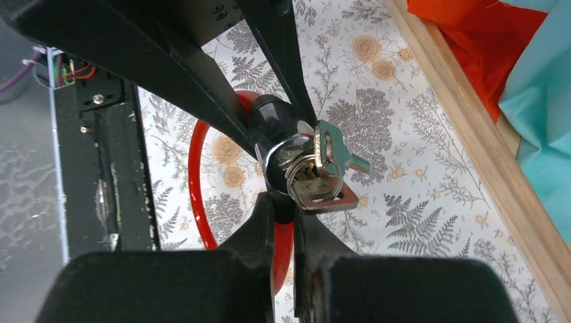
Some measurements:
Give the depth of the surface at <539, 208> relative to the camera. (Unit: centimetres) Roughly is fine.
30 cm
Compute the depth difference, the surface at <379, 130> minus the surface at <449, 18>. (Unit: centimetres) Roughly is fine.
6 cm
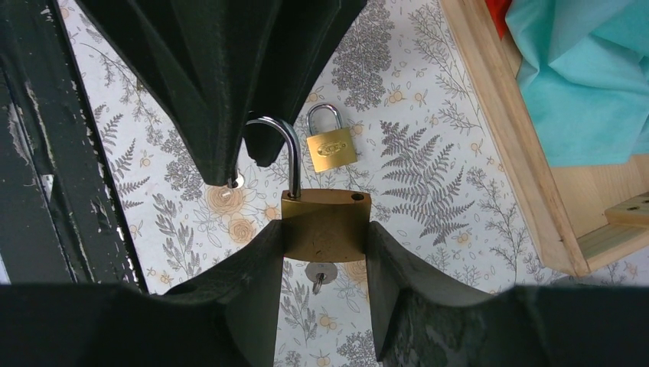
Give the depth of the surface at <202, 92> relative to the camera. (Unit: centimetres) Roughly is fine.
10 cm
Compute the depth difference, the surface at <298, 207> minus the surface at <205, 32>. (Unit: centimetres) Roughly is fine.
5 cm
